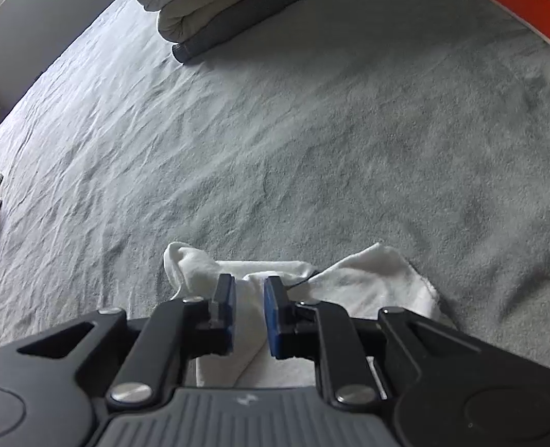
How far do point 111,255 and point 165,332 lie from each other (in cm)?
27.7

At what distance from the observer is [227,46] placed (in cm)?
42.0

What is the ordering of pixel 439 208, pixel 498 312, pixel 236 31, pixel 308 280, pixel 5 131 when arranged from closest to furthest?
pixel 498 312 < pixel 439 208 < pixel 308 280 < pixel 236 31 < pixel 5 131

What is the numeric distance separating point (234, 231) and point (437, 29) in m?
0.21

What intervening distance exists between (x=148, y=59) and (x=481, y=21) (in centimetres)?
49.8

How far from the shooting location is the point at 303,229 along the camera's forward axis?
0.759ft

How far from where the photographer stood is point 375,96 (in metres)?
0.25

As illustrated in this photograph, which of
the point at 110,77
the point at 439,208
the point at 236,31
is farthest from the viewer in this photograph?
the point at 110,77

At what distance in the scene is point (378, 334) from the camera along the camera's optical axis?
3.42 inches

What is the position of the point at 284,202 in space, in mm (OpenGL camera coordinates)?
(6, 14, -250)

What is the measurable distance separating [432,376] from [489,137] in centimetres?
17.2

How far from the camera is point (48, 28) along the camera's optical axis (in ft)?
6.39

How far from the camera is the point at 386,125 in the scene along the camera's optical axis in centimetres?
23.0

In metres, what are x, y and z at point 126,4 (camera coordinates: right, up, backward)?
(-0.472, 0.700, -1.021)

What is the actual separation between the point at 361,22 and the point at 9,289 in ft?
1.76

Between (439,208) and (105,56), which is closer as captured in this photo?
(439,208)

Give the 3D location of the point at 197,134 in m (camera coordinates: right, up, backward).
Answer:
(-0.073, 0.084, -0.352)

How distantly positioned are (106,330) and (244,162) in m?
0.22

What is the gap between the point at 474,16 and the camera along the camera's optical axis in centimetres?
23.0

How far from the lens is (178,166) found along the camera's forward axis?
13.43 inches

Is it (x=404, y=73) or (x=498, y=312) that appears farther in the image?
(x=404, y=73)

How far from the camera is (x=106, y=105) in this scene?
554 mm
